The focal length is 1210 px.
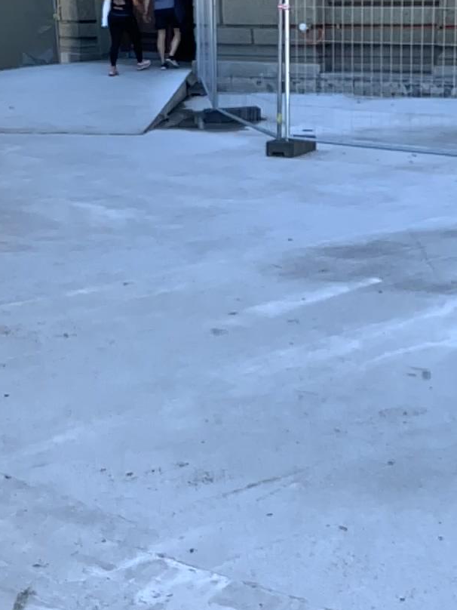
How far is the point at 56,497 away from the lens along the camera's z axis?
3501mm

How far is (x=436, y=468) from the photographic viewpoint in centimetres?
366

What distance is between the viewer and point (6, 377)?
461 cm

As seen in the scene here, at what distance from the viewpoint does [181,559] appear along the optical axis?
10.2 feet

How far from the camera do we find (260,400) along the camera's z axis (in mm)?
4325
